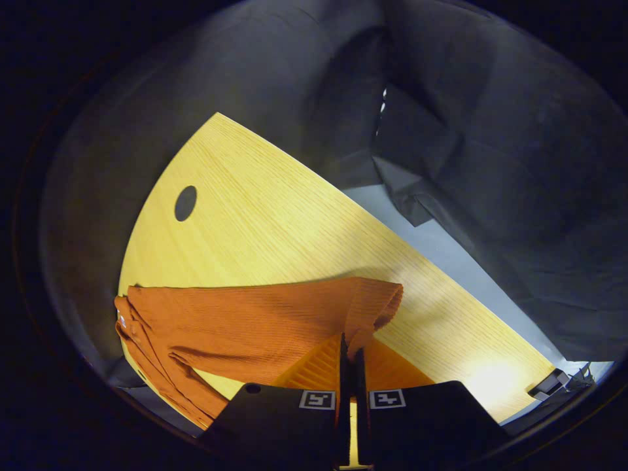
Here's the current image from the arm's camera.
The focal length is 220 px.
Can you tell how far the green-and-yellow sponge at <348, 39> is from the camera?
I don't see the green-and-yellow sponge anywhere in the frame.

